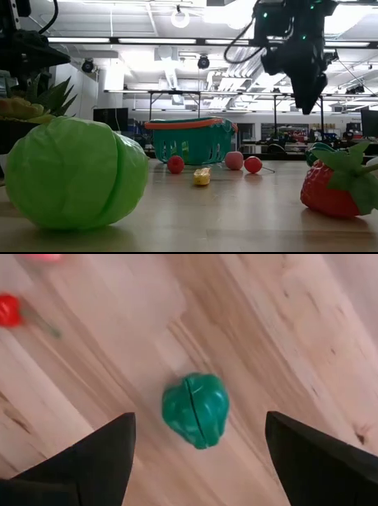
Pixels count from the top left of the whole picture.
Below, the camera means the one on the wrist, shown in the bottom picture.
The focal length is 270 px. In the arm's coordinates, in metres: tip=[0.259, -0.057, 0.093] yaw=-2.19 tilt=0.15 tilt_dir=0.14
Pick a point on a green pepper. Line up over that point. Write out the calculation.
Green pepper: pixel (196, 409)
Spot straight below the gripper: (206, 373)
Gap right in the image ≈ -0.005 m
Gap up in the image ≈ -0.020 m
Image right, in the arm's axes = (cos(yaw), sin(yaw)) = (cos(-2.19), sin(-2.19)) = (-0.580, -0.814)
Image up, in the arm's axes = (-sin(yaw), cos(yaw)) = (0.814, -0.580)
Move = gap right * image right + gap up * image up = -0.005 * (-0.580, -0.814) + (-0.020) * (0.814, -0.580) = (-0.013, 0.016) m
Goal = tip + move = (0.259, -0.057) + (-0.013, 0.016) = (0.246, -0.041) m
Length of the move = sqrt((-0.013)^2 + 0.016^2) = 0.021 m
Lined up before moving (within 0.02 m)? 0.021 >= 0.02, so no
